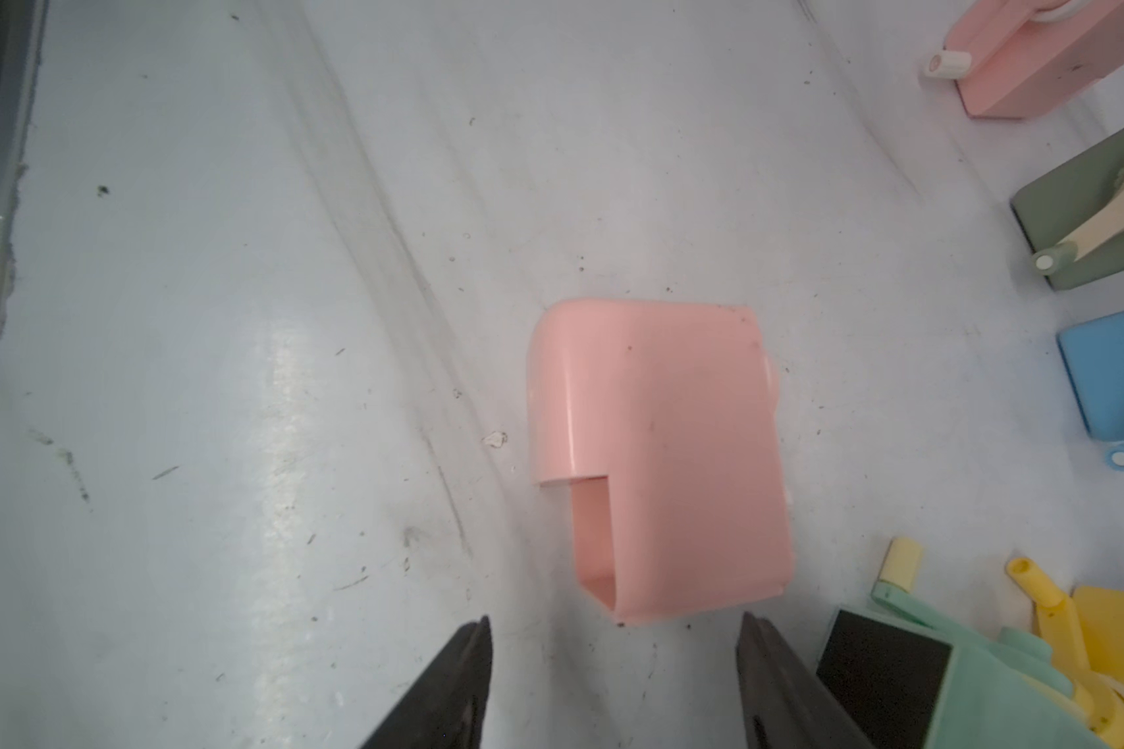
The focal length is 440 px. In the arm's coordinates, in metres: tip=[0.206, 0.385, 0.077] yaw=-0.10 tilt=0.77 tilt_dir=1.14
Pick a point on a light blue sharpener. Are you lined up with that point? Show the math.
Light blue sharpener: pixel (1120, 349)
Going straight down, the gripper lands at: (564, 602)
Error right in the image ≈ 0.256 m
Error up in the image ≈ 0.099 m
Image right, in the arm's axes = (cos(yaw), sin(yaw)) = (cos(-0.10), sin(-0.10)) = (0.995, -0.100)
Image up, in the arm's axes = (-sin(yaw), cos(yaw)) = (0.100, 0.995)
Move = error right × image right + error up × image up = 0.256 × (0.995, -0.100) + 0.099 × (0.100, 0.995) = (0.265, 0.073) m
Goal = tip + move = (0.206, 0.385) + (0.265, 0.073) = (0.471, 0.458) m
Length of the move = √(0.265² + 0.073²) = 0.275 m
Lined up (within 0.02 m)? 0.275 ≥ 0.02, so no
